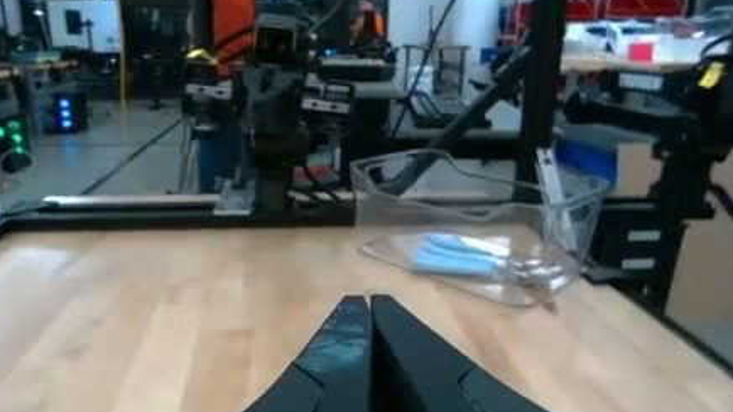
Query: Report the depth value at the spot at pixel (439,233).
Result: Estimated at 28 in.
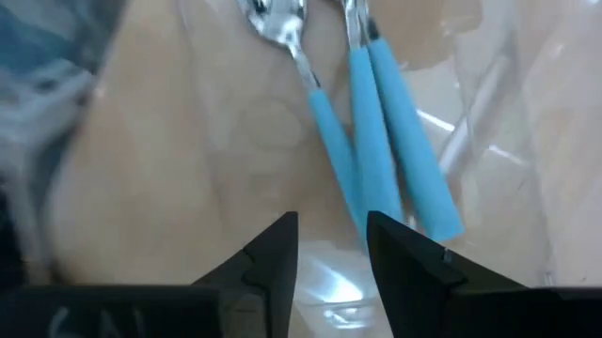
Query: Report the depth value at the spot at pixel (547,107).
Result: Estimated at 5 in.
